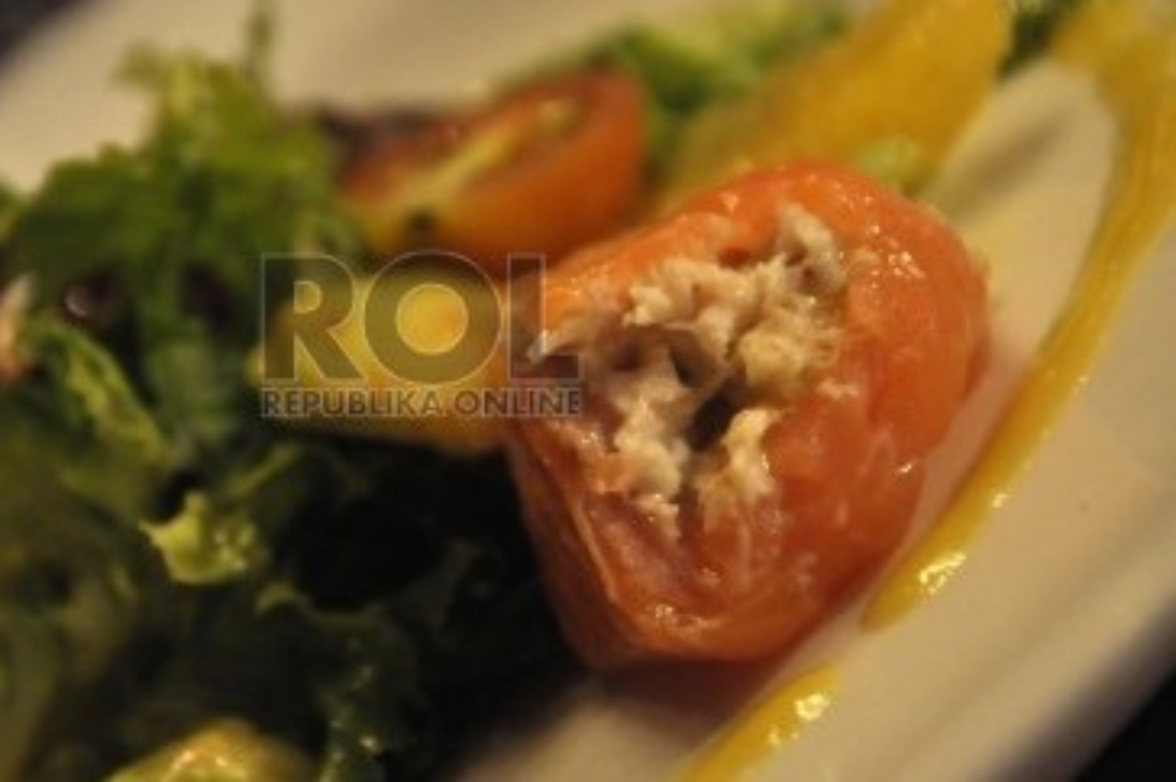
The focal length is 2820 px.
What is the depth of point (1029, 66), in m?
0.271
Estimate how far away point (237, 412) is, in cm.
26.9
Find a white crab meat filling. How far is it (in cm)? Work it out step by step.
Pixel: (709, 366)
Edge pixels: (612, 486), (822, 224)
Size in pixels = sqrt((822 - 612)^2 + (486 - 224)^2) = 336 px
Actual size: about 2.6 cm
Distance = focal length * actual size / size in pixels = 2820 * 2.6 / 336 = 21.8 cm
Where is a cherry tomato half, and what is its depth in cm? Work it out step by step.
Pixel: (508, 172)
Edge pixels: (360, 218), (644, 130)
Size in pixels = sqrt((644 - 360)^2 + (218 - 130)^2) = 297 px
Actual size: about 3.1 cm
Distance = focal length * actual size / size in pixels = 2820 * 3.1 / 297 = 29.4 cm
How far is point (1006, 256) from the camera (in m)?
0.244
